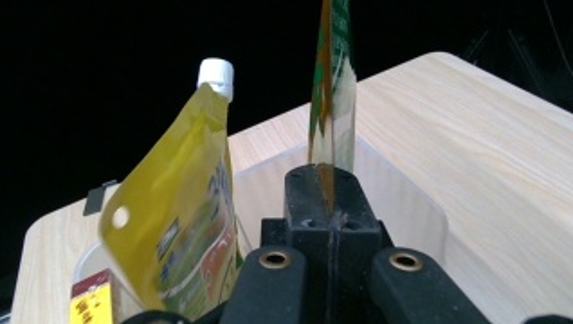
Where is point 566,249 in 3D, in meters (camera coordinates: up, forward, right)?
(-0.068, 0.305, 0.217)

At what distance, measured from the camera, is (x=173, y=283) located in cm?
17.0

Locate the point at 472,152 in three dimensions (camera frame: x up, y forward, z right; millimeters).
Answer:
(10, 404, 191)

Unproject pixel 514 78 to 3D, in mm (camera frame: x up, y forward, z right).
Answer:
(281, 1328, 765)

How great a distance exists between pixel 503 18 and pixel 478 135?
1.073 meters

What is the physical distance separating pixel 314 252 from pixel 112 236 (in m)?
0.081

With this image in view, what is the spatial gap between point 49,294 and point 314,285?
40.2 centimetres

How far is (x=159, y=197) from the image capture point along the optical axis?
5.94 inches

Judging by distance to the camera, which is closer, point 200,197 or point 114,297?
point 200,197

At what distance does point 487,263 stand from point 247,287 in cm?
30.2

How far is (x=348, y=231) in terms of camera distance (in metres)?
0.079

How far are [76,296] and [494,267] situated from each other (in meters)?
0.294

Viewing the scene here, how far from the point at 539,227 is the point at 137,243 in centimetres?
32.1

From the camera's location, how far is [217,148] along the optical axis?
20.7 cm

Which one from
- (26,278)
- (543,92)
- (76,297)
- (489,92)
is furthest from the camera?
(543,92)

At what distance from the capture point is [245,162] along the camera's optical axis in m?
0.471

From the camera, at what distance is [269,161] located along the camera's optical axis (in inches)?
12.54

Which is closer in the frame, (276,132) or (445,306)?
(445,306)

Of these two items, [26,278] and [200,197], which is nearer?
[200,197]

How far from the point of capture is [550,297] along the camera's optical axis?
280mm

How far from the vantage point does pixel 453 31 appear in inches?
48.68

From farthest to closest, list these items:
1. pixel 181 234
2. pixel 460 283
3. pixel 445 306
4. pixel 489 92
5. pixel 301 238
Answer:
pixel 489 92, pixel 460 283, pixel 181 234, pixel 301 238, pixel 445 306

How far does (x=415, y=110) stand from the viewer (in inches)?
18.73
